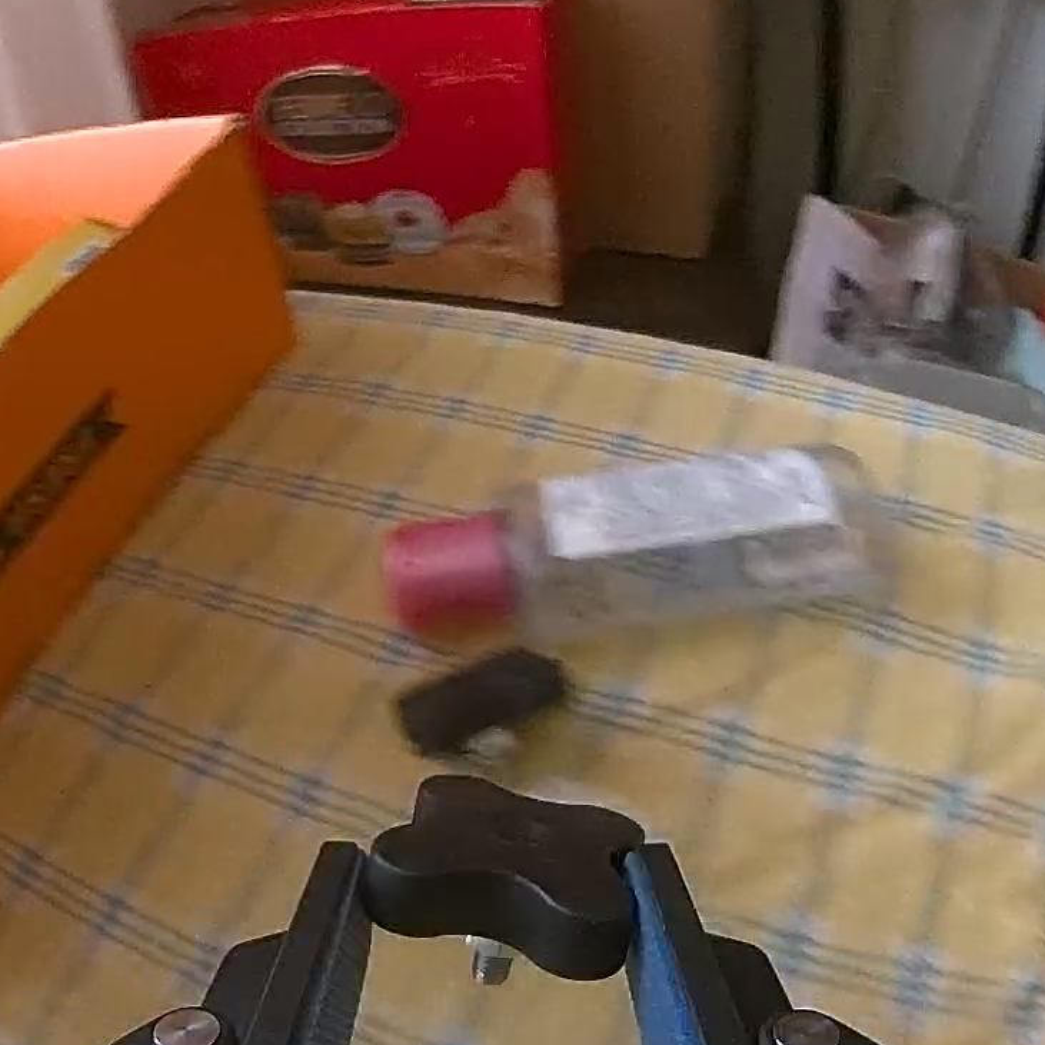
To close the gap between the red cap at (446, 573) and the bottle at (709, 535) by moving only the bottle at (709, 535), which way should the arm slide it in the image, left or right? Left.
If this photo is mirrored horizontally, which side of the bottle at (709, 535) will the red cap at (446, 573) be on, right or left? Right.
